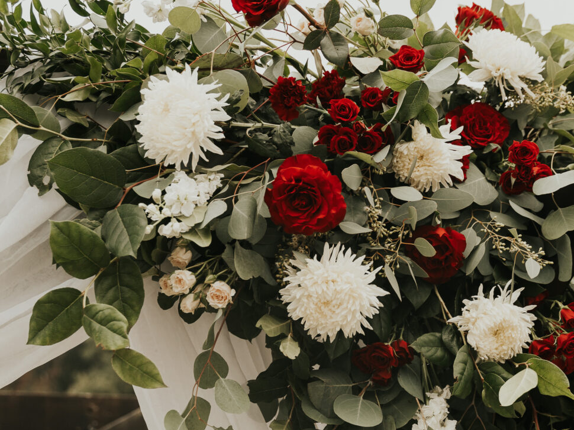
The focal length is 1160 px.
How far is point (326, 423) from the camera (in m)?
1.382
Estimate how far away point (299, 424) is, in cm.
141.7
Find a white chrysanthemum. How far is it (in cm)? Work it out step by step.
Position in the image: (332, 293)
Edges: (282, 288), (387, 293)
Span in the image = √((387 − 282)² + (293 − 288)²) = 105 px
Real span ≈ 12.0 cm
Distance from the camera = focal length × real span / span in the image = 1160 × 12.0 / 105 = 132.6 cm
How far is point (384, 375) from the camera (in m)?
1.391
